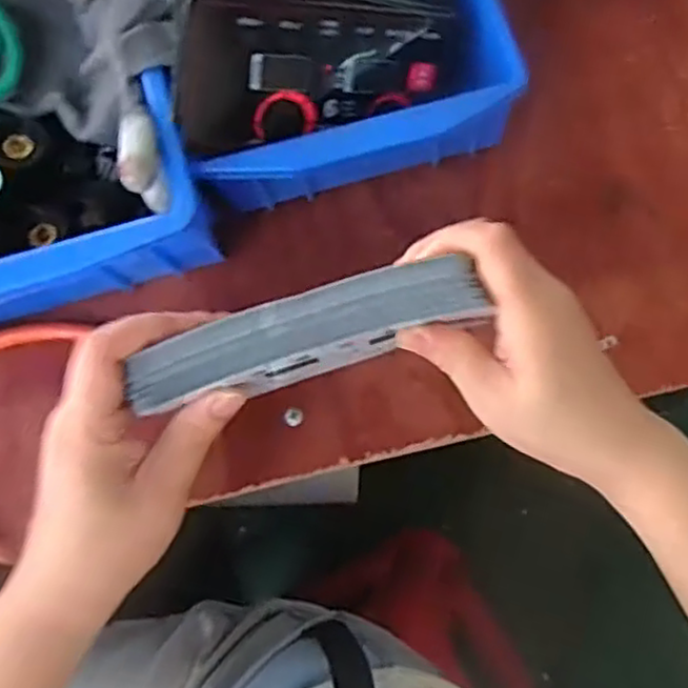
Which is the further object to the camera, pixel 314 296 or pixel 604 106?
pixel 604 106

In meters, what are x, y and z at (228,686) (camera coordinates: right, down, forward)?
(-0.067, 0.211, 0.490)

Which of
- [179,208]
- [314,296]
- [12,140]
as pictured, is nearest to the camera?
[314,296]

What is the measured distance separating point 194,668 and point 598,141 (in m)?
0.417

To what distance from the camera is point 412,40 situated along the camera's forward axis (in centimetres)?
37.5

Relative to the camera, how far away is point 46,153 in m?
0.414

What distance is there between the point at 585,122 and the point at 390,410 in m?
0.211

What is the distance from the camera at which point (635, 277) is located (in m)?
0.403

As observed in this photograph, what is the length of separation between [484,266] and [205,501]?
0.205 m

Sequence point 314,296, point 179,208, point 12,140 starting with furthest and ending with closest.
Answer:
point 12,140 > point 179,208 > point 314,296

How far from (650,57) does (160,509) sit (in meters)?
0.377

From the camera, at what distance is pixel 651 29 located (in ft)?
1.412

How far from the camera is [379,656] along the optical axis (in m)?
0.485

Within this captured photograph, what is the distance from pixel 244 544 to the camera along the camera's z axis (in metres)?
1.056

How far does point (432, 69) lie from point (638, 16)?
15.7 cm

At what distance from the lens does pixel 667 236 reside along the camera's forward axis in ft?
1.322

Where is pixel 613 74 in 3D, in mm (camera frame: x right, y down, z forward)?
(169, -169, 431)

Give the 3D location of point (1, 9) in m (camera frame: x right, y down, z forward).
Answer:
(-0.174, -0.175, 0.406)

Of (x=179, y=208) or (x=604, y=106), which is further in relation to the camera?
(x=604, y=106)

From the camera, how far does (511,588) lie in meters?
1.050

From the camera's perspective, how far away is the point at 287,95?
1.189 feet

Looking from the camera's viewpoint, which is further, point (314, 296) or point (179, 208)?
point (179, 208)

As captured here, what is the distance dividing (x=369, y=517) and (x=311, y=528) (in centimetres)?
8.3
